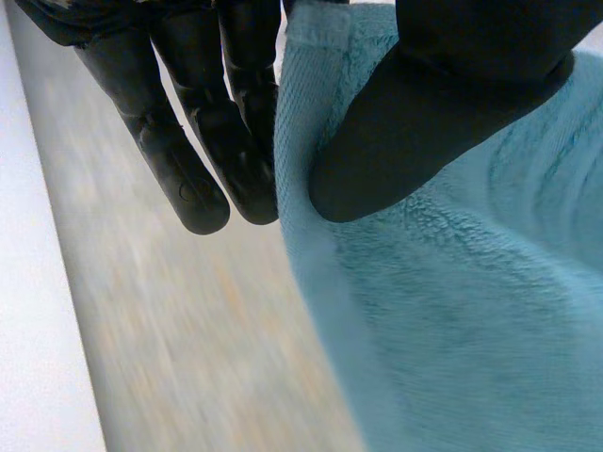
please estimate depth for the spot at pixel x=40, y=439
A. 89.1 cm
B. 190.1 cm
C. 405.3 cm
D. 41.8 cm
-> D
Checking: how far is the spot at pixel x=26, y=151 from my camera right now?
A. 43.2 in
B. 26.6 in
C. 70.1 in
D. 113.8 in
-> B
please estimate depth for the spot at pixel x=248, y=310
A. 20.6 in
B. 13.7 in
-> A
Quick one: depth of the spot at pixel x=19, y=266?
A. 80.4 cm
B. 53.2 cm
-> B
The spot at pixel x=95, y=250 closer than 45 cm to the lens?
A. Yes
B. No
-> B
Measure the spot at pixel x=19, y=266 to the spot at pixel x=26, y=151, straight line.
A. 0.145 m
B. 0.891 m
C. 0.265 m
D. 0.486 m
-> C
